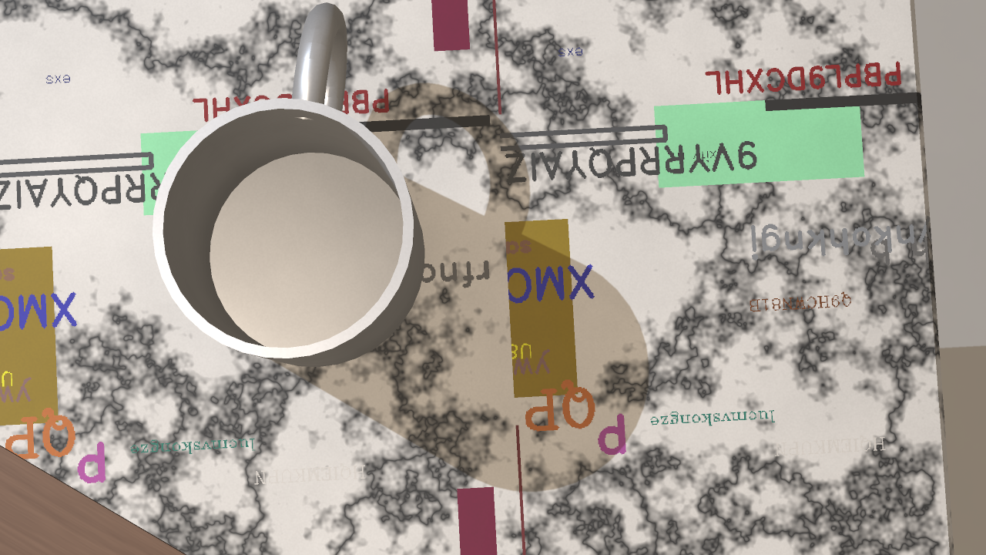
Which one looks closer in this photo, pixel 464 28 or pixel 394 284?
pixel 394 284

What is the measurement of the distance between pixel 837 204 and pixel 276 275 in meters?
0.189

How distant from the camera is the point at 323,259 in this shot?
2.011 feet

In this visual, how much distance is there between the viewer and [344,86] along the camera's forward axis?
1.961ft

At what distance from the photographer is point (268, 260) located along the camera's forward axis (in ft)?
2.011

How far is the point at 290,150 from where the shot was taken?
606 millimetres

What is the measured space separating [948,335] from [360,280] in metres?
1.008

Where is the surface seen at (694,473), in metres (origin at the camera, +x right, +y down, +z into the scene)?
(0.067, 0.065, 0.612)

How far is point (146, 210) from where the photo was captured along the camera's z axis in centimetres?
61.8

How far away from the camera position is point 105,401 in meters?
0.613

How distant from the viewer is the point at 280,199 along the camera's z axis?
2.016ft

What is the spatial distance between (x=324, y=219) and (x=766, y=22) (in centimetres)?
16.3

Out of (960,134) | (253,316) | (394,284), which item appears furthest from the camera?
(960,134)

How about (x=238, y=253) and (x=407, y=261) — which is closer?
(x=407, y=261)

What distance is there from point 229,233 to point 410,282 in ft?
0.270

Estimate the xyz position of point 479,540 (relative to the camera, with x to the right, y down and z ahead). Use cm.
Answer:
(-0.4, 8.7, 61.0)

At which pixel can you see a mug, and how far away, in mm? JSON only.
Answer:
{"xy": [291, 220], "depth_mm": 614}

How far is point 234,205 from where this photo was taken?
0.614 meters
